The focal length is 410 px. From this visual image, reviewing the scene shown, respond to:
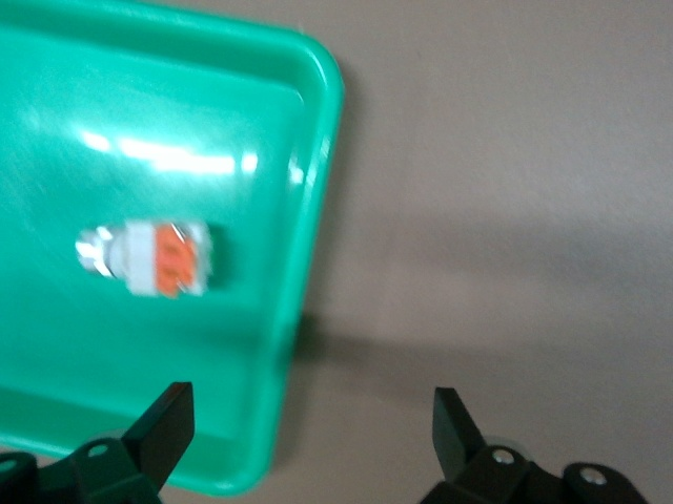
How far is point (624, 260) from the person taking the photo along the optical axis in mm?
220

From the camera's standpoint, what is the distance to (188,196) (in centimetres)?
22.7

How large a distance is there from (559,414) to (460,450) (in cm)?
15.2

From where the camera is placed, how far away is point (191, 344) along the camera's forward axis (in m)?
0.241

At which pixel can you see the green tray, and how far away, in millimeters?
(63,347), 247 millimeters

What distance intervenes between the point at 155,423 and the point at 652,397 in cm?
25.9

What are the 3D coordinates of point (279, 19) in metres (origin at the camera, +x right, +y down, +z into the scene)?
(-0.032, -0.124, 0.211)

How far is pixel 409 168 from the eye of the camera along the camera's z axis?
21.9 cm

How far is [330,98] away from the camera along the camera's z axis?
19.0 centimetres

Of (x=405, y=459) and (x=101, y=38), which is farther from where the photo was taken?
(x=405, y=459)

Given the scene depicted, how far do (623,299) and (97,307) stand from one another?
0.301 meters

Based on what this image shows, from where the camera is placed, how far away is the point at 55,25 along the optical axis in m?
0.211

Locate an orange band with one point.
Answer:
(175, 259)

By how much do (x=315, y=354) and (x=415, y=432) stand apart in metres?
0.076

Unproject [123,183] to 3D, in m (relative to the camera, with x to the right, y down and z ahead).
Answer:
(-0.122, -0.041, 0.229)

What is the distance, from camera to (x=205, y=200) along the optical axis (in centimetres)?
22.7

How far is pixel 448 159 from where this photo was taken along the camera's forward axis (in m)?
0.217

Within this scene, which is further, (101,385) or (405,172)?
(101,385)
